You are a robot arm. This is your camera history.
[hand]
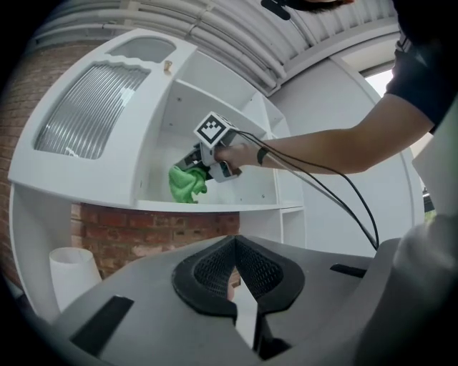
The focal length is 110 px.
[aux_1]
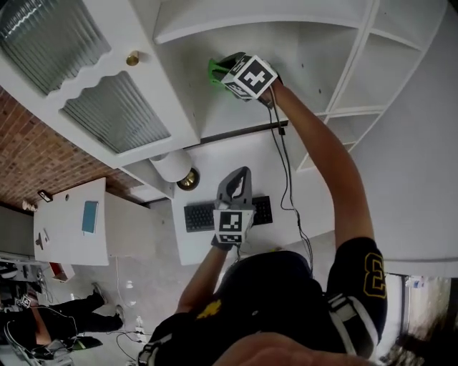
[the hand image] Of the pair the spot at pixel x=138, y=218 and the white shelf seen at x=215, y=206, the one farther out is the spot at pixel x=138, y=218.
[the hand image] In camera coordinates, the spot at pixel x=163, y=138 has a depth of 39cm.
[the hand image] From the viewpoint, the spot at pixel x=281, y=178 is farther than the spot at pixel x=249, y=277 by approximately 59cm.
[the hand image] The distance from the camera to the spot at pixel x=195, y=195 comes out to 43cm.
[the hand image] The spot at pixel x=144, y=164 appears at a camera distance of 19cm.
